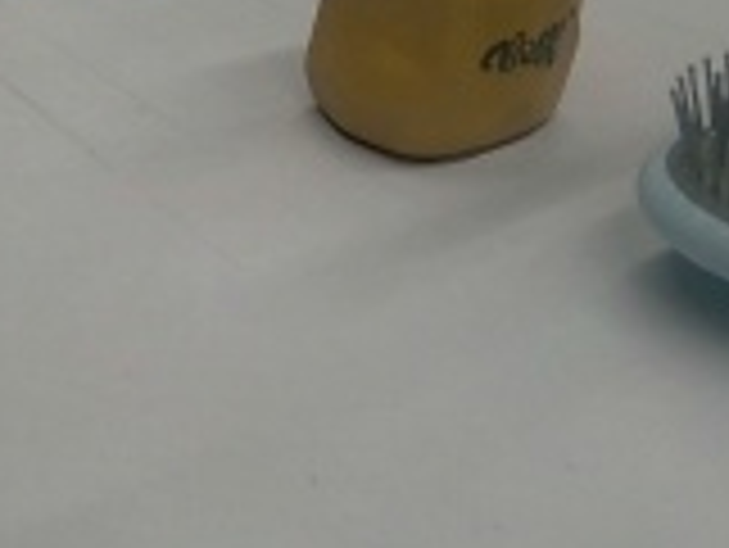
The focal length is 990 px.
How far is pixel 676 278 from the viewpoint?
26.0cm

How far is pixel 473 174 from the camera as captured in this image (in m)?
0.295

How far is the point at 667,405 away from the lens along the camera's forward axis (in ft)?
0.718

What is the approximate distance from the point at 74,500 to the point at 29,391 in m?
0.033

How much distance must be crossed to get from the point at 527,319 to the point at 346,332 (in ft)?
0.145

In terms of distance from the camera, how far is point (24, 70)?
330mm

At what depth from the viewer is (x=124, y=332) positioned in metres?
0.220

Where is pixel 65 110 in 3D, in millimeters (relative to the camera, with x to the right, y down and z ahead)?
(-96, -52, 307)

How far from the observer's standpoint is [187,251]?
250 mm

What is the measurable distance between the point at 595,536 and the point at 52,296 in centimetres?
13.1

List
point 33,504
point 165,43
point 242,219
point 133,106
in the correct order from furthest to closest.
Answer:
point 165,43
point 133,106
point 242,219
point 33,504

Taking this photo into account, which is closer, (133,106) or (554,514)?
(554,514)

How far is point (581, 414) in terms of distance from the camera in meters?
0.213

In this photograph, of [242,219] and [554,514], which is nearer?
[554,514]

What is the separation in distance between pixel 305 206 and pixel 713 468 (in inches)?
4.89

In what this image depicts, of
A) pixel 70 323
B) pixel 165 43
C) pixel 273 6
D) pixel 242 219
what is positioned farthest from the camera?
pixel 273 6

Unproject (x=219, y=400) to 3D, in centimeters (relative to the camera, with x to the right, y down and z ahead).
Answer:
(-3.1, 2.7, 20.5)

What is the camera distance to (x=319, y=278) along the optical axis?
0.245m

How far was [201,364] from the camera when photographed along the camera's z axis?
0.214m

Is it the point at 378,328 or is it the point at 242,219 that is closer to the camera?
the point at 378,328

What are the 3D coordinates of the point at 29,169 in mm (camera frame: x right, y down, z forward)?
(-97, -30, 275)

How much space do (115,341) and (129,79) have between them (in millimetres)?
143

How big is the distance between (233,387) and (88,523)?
1.80 inches
